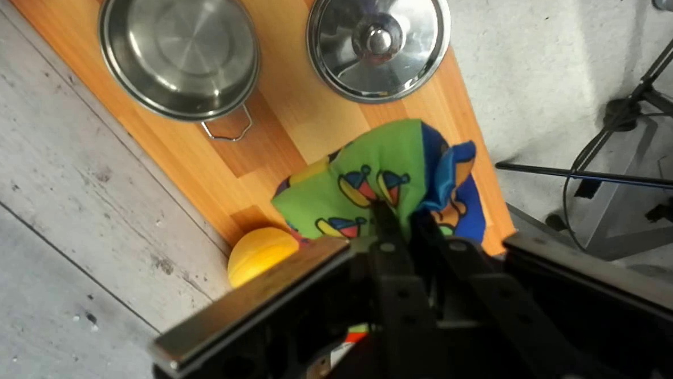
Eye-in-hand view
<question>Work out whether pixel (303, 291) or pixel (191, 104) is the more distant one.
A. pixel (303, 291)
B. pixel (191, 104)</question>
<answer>B. pixel (191, 104)</answer>
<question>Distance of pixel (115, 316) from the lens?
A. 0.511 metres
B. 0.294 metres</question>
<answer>B. 0.294 metres</answer>
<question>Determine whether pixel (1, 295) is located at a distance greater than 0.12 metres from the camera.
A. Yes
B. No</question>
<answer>A. Yes</answer>
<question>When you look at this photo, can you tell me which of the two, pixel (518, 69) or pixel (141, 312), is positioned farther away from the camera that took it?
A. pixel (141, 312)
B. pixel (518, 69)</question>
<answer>B. pixel (518, 69)</answer>
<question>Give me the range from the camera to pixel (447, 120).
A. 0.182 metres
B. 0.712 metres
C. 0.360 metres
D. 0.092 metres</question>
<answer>C. 0.360 metres</answer>
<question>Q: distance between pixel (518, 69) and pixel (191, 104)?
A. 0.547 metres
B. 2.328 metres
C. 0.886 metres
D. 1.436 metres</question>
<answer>C. 0.886 metres</answer>
